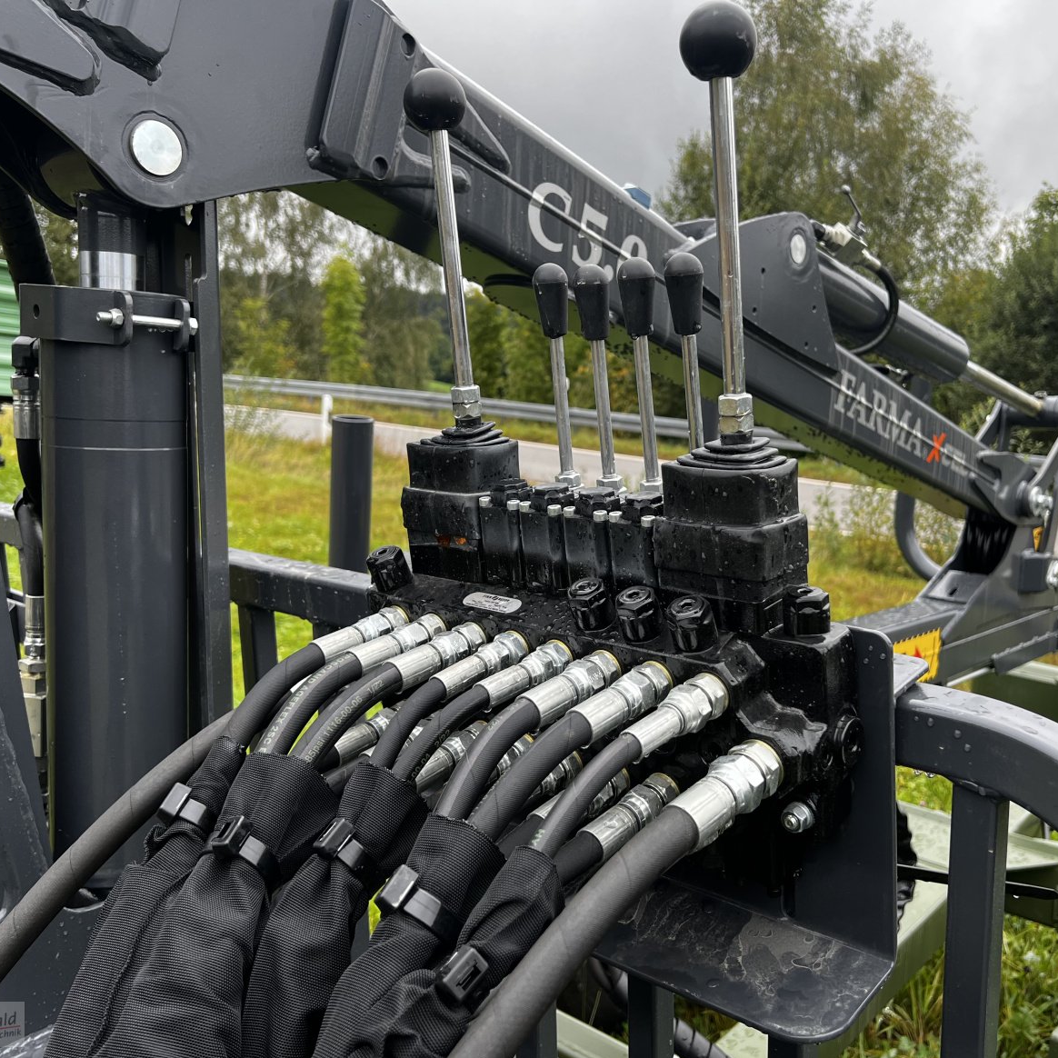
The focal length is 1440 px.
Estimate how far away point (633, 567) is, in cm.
112.1
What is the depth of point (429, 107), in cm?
112.1
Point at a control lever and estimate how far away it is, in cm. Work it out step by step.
Pixel: (437, 118)
Opposite edges: (432, 69), (469, 424)
Apparent size = √((469 − 432)² + (424 − 69)²) = 357 px
Physical size ≈ 28.1 cm
Distance from the camera = focal length × physical size ÷ apparent size = 1440 × 28.1 ÷ 357 = 113.3 cm
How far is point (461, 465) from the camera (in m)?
1.185
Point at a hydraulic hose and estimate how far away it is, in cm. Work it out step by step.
Pixel: (571, 741)
Opposite edges: (474, 823), (663, 665)
Apparent size = √((663 − 474)² + (823 − 665)²) = 246 px
Physical size ≈ 17.0 cm
Distance from the camera = focal length × physical size ÷ apparent size = 1440 × 17.0 ÷ 246 = 99.5 cm
